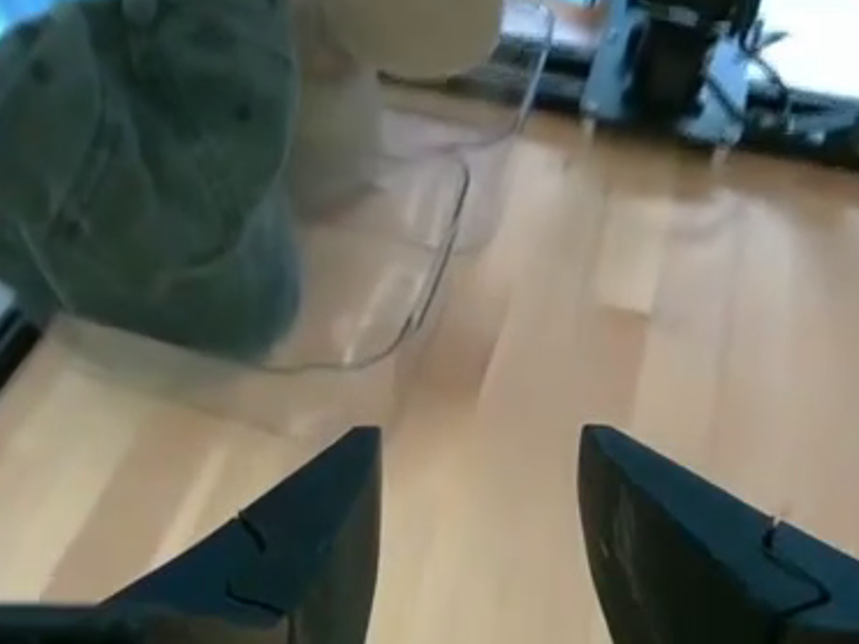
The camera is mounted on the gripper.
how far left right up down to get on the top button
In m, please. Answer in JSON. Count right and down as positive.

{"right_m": -0.14, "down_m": -0.08}

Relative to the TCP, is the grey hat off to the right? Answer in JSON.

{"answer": false}

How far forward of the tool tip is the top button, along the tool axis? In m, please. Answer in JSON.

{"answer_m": 0.29}

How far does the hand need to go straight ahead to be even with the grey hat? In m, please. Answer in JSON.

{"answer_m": 0.26}

